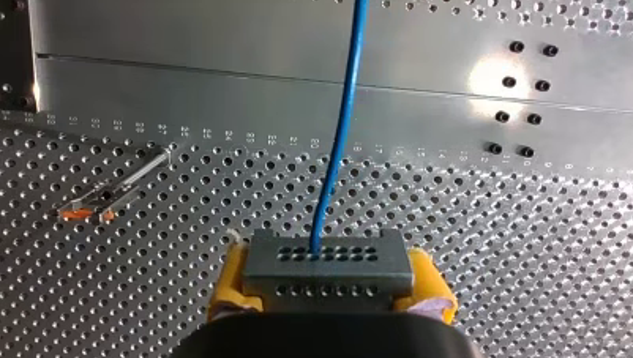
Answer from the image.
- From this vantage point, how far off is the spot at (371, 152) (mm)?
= 444
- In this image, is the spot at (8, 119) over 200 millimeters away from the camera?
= yes
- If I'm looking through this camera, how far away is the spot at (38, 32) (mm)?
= 415
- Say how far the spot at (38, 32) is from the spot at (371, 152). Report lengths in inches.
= 12.1
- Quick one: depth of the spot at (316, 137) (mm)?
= 440
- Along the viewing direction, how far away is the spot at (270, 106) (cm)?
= 43.3
